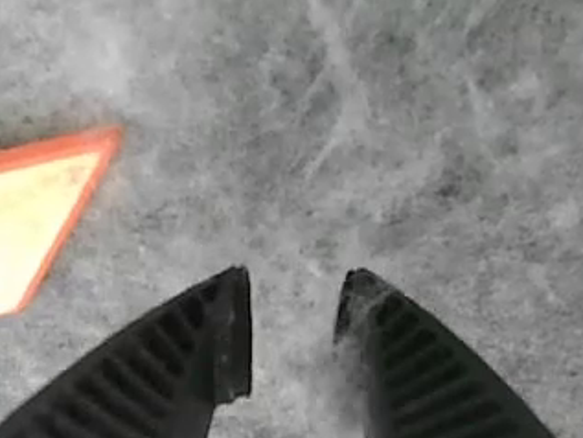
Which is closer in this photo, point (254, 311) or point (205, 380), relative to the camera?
point (205, 380)

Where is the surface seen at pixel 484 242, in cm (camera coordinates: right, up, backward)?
(3.1, -0.4, -13.5)

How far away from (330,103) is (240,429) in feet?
0.205

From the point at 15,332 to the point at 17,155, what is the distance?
0.117ft

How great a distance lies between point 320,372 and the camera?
0.146 metres

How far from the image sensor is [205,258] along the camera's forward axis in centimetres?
13.9

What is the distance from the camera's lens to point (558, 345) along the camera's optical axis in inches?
5.58

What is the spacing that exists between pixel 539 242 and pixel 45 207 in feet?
0.258

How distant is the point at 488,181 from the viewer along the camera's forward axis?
0.430 ft

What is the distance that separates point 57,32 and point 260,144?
35 millimetres

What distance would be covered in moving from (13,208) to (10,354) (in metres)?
0.033

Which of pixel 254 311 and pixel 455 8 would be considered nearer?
pixel 455 8

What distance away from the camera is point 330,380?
147 mm

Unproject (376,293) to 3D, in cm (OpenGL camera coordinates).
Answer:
(1.3, -1.2, -13.1)

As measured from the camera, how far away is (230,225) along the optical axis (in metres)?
0.136

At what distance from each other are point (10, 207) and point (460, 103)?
0.233 feet

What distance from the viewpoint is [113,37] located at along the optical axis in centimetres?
12.6

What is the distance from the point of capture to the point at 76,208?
0.130 metres

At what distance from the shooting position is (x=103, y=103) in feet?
0.426

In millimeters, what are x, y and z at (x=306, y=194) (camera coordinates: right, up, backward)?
(2, 4, -133)
